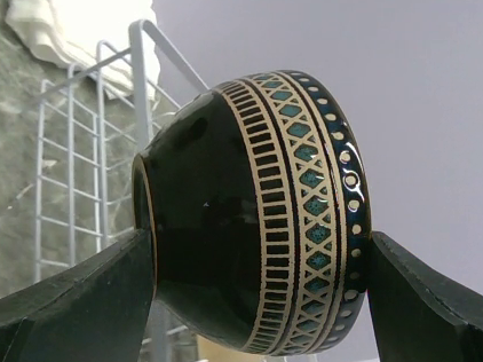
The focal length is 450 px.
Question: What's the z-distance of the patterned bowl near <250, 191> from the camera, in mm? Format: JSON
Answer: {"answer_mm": 131}

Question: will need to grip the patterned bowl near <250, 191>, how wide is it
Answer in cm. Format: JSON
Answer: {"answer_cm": 6.7}

